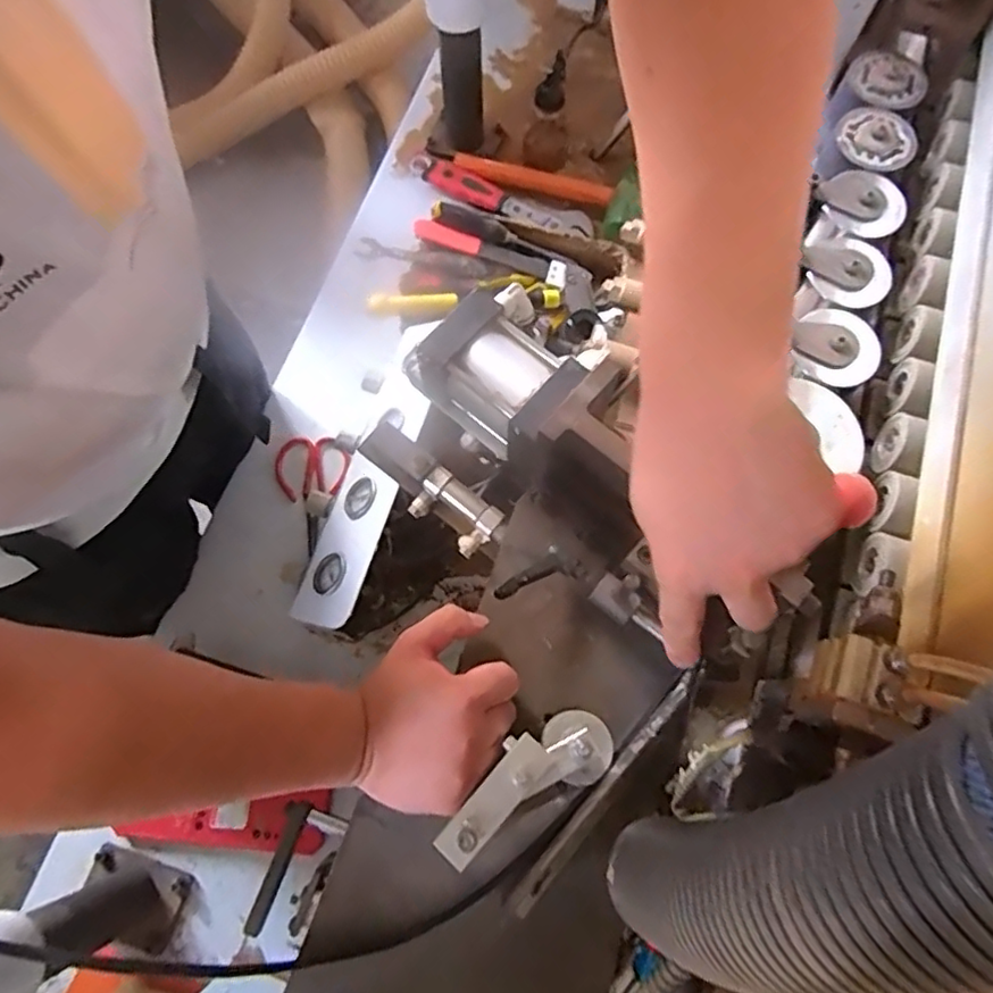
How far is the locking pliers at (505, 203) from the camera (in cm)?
99.1
